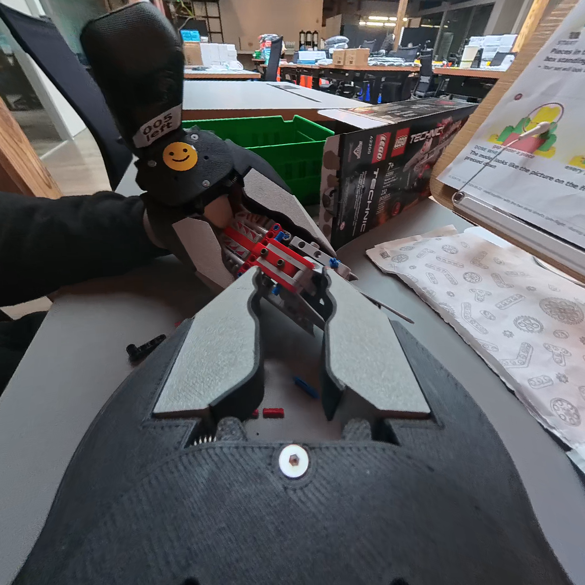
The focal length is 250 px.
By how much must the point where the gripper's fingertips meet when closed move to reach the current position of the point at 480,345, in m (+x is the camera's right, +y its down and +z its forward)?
(0.169, 0.062, 0.068)

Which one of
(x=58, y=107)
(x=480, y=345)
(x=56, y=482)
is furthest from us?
(x=58, y=107)

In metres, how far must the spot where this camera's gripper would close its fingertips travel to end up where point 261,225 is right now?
0.073

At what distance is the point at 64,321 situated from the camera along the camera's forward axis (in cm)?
24.4

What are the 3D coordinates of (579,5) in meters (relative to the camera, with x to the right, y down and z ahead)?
(0.282, -0.282, 0.241)

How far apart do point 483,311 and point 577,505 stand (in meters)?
0.146

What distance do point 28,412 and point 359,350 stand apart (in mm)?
251

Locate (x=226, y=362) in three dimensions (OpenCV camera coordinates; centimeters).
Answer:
(-2.0, 2.2, 7.6)

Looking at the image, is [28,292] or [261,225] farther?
[28,292]

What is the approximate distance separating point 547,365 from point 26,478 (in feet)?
1.255

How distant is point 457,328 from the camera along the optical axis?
0.792ft

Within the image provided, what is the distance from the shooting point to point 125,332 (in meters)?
0.235

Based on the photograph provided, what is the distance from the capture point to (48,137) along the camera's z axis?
3531 mm

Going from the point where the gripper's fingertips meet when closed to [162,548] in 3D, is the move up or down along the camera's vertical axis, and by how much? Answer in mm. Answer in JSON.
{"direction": "down", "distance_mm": 55}

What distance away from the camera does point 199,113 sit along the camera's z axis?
67.5 centimetres

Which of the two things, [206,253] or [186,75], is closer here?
[206,253]

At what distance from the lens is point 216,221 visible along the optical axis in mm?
218

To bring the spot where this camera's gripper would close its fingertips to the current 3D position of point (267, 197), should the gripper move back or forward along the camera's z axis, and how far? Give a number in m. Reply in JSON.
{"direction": "forward", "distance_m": 0.049}

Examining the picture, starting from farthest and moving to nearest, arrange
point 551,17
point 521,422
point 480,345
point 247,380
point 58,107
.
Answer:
1. point 58,107
2. point 551,17
3. point 480,345
4. point 521,422
5. point 247,380

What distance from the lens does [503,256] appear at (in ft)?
0.968

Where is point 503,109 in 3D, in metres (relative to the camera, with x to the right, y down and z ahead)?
(0.240, -0.208, 0.279)

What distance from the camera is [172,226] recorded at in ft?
0.607

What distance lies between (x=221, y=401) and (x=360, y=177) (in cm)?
29.9

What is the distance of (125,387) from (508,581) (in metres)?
0.087

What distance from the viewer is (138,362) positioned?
214mm

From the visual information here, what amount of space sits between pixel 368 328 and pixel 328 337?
1.6cm

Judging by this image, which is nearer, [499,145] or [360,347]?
[360,347]
